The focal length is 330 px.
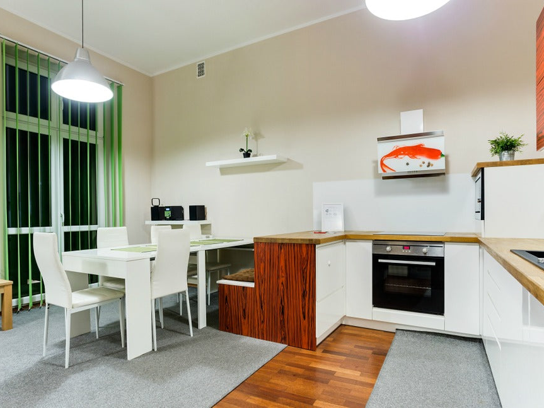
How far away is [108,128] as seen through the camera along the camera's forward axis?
4.70m

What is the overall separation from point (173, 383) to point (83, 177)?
3282 millimetres

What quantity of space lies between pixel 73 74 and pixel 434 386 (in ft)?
10.7

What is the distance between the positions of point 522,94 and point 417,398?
106 inches

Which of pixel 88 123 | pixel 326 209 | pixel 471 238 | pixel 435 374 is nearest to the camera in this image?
pixel 435 374

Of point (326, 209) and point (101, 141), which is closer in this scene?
point (326, 209)

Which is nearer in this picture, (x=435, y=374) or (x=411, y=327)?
(x=435, y=374)

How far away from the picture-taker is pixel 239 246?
14.1 ft

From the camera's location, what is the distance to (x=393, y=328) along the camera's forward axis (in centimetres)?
289

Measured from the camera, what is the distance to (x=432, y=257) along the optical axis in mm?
2669

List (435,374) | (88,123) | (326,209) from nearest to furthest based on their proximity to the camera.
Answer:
(435,374) → (326,209) → (88,123)

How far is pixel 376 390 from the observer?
192cm

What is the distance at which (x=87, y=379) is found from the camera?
2.08 metres

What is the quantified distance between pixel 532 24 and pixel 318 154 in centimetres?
223

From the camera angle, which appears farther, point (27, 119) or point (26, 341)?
point (27, 119)

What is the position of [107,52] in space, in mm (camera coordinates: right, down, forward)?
(-2271, -2099, 4641)

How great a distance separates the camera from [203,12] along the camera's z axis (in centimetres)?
374

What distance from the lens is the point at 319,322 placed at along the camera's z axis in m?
2.55

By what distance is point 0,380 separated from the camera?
2089 millimetres

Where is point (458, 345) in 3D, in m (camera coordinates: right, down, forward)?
(1.41, 1.07, 2.52)

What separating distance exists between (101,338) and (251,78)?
341cm

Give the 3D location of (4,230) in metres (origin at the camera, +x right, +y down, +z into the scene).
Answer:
(-2.81, 0.28, 3.55)

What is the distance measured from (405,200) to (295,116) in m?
1.64
